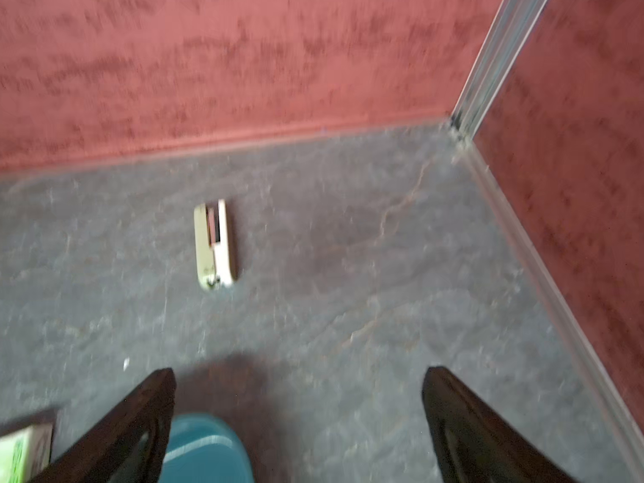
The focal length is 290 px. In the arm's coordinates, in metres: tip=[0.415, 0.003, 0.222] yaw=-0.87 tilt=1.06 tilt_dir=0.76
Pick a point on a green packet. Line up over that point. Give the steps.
Green packet: pixel (5, 460)
Going straight down, the gripper lands at: (316, 414)
Error right in the image: about -0.262 m
Error up in the image: about -0.035 m
Image right, in the arm's axes = (cos(yaw), sin(yaw)) = (cos(-0.87), sin(-0.87)) = (0.645, -0.764)
Image up, in the arm's axes = (-sin(yaw), cos(yaw)) = (0.764, 0.645)
Move = error right * image right + error up * image up = -0.262 * (0.645, -0.764) + (-0.035) * (0.764, 0.645) = (-0.196, 0.178) m
Goal = tip + move = (0.415, 0.003) + (-0.196, 0.178) = (0.219, 0.181) m
Distance to move = sqrt((-0.196)^2 + 0.178^2) = 0.265 m
Lined up to begin with (within 0.02 m)? 0.265 >= 0.02, so no
